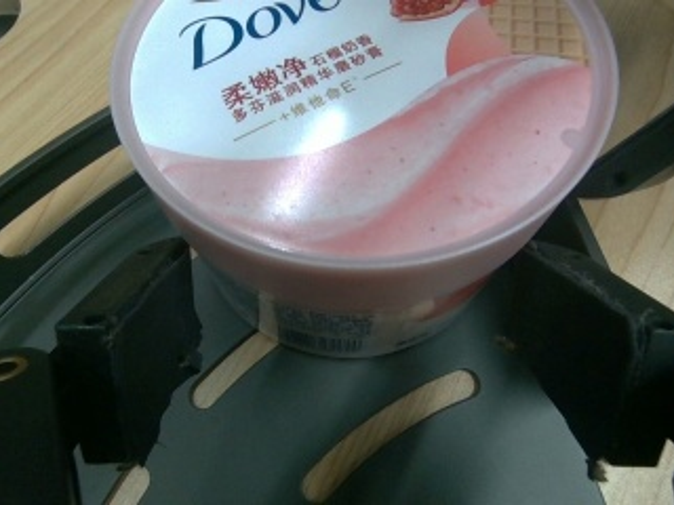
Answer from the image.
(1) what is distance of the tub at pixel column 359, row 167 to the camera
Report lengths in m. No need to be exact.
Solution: 0.08 meters
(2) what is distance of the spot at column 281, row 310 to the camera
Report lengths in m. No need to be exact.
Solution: 0.09 meters
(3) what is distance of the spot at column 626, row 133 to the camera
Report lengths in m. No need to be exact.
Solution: 0.17 meters
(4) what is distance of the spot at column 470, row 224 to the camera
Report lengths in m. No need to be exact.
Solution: 0.07 meters
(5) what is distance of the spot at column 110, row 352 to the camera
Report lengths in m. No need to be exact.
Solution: 0.06 meters
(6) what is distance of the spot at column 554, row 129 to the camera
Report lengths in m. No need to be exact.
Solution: 0.08 meters
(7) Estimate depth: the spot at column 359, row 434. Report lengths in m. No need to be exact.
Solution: 0.13 meters
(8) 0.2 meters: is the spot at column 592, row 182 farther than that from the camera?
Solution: no
